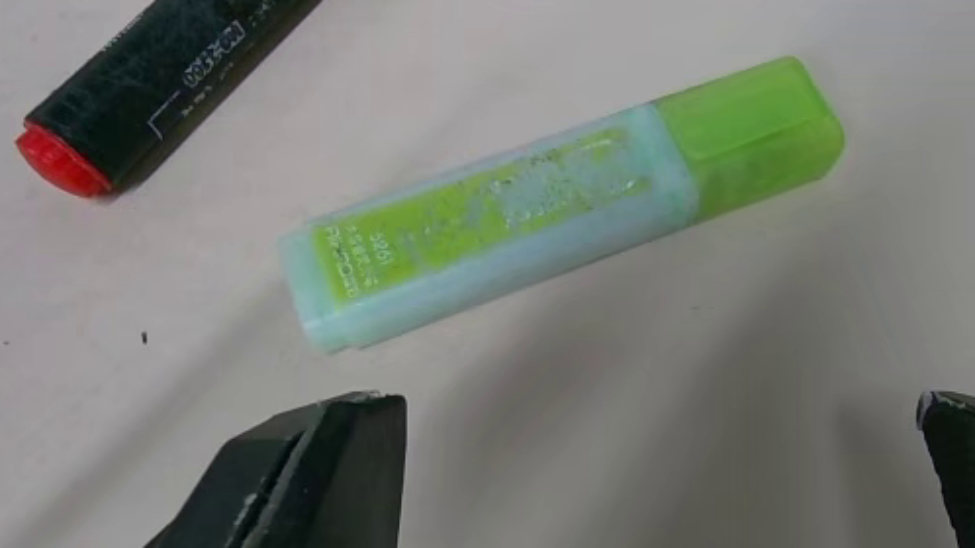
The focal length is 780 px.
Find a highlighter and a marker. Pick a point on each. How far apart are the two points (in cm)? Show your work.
Highlighter: at (560, 202), depth ≈ 13.7 cm
Marker: at (220, 28), depth ≈ 14.6 cm
Gap in the image plane ≈ 7.4 cm
Depth gap = 14.6 - 13.7 = 0.9 cm
Total distance = √(gap in the image plane² + depth gap²) = √(7.4² + 0.9²) = 7.5 cm
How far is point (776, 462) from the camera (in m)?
0.131
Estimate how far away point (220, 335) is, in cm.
13.8
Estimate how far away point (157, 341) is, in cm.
13.7
